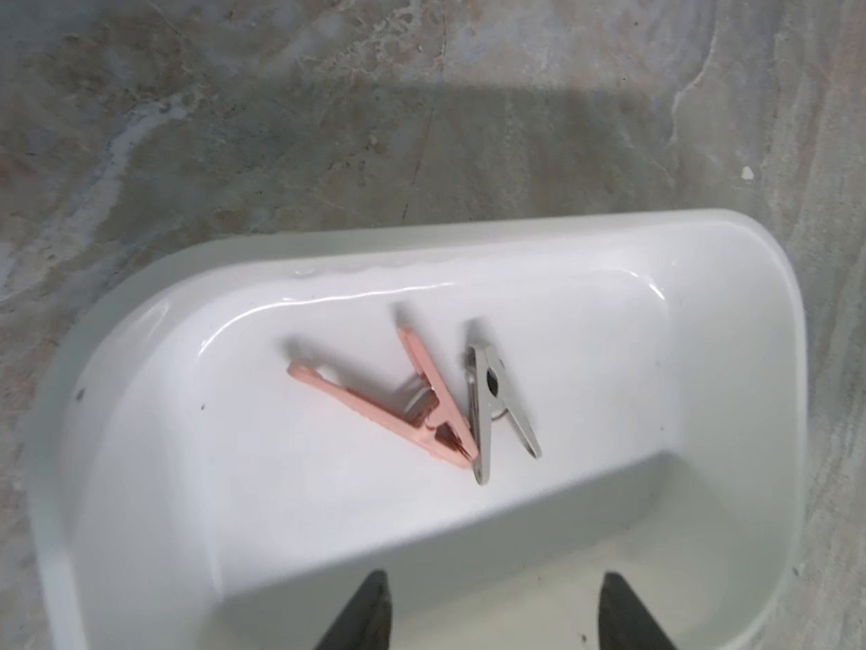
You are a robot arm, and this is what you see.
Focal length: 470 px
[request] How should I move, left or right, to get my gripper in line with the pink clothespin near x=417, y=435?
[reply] left
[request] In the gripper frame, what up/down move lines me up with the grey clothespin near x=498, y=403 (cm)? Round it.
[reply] 3 down
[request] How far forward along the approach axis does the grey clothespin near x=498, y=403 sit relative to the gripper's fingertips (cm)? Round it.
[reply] 10
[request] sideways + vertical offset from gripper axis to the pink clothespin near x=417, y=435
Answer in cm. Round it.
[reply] 3 left and 3 down
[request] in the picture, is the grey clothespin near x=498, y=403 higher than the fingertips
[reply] yes
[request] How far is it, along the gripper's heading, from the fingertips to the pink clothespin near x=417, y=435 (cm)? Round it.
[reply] 8
